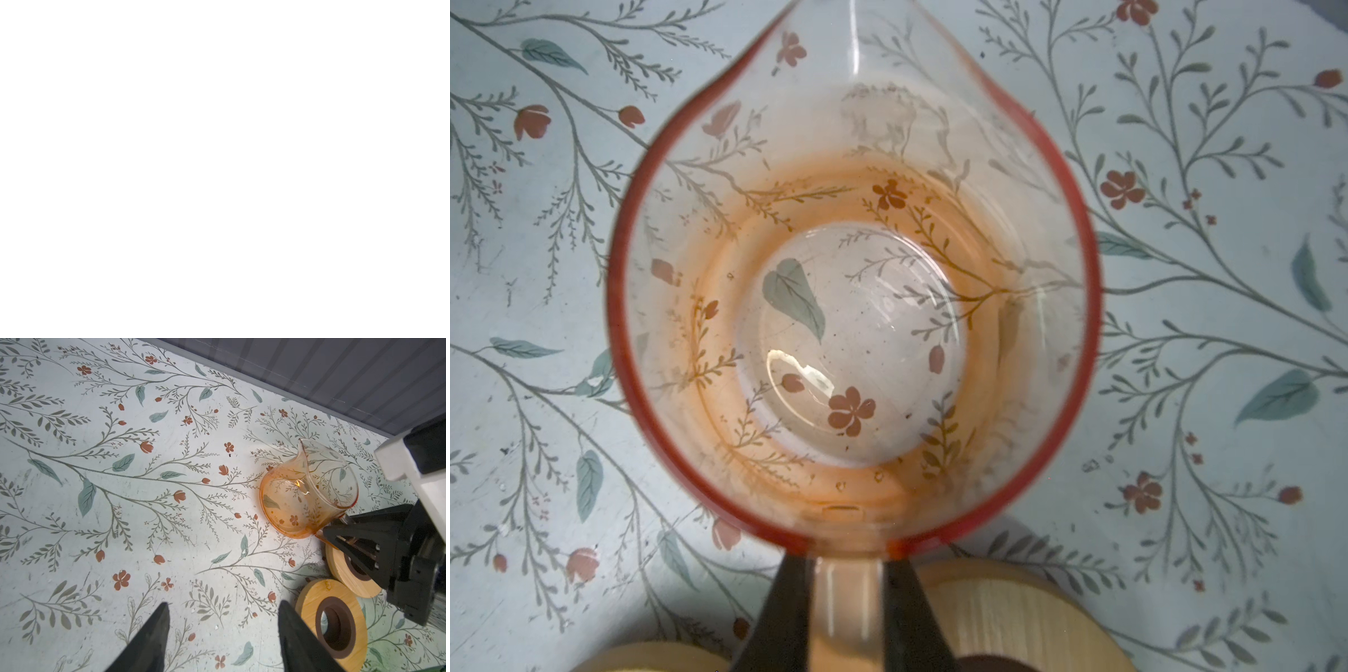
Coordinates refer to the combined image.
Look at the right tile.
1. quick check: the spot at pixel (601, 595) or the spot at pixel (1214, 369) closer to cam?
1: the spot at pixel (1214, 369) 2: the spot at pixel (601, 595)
2
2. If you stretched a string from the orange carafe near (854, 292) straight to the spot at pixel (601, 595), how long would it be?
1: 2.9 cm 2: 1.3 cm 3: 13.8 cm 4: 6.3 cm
3
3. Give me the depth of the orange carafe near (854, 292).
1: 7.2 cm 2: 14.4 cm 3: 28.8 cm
2
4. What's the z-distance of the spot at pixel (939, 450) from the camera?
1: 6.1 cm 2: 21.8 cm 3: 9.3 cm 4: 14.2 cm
4
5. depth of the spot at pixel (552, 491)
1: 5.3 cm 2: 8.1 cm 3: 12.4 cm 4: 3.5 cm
3
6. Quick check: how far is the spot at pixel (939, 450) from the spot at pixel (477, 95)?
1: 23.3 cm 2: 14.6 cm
1
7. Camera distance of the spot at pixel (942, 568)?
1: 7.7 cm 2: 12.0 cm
2
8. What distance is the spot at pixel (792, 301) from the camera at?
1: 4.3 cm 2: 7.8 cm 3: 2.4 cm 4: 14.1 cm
4
